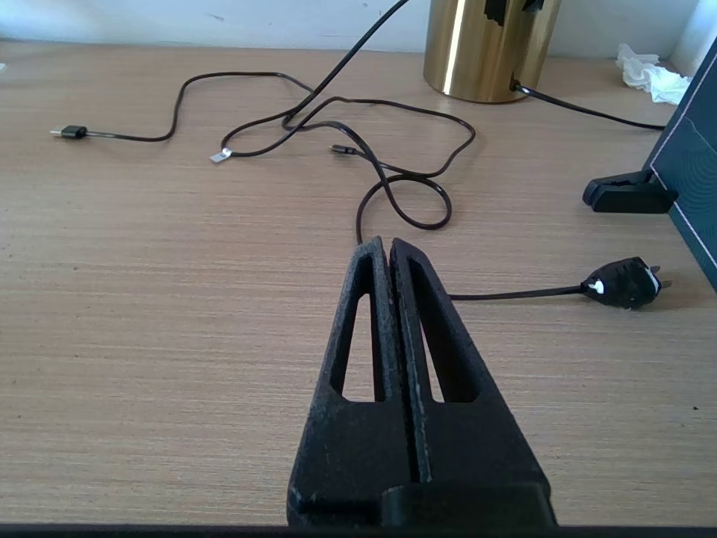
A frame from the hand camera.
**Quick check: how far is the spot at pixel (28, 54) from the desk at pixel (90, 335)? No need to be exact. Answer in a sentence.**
A straight line from the spot at pixel (28, 54) to the desk at pixel (90, 335) would be 420 millimeters long.

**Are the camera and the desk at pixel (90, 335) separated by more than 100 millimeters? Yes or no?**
yes

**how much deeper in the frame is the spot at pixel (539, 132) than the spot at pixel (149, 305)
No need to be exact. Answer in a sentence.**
The additional distance from the camera to the spot at pixel (539, 132), beyond the spot at pixel (149, 305), is 160 millimeters.

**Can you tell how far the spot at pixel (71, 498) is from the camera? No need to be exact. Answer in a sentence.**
The image puts the spot at pixel (71, 498) at a depth of 220 millimeters.

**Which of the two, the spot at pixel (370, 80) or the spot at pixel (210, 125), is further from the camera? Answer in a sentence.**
Depth comparison of the spot at pixel (370, 80) and the spot at pixel (210, 125): the farther is the spot at pixel (370, 80).

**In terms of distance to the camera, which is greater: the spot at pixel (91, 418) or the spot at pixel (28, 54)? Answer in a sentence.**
Measured from the camera, the farther of the spot at pixel (91, 418) and the spot at pixel (28, 54) is the spot at pixel (28, 54).

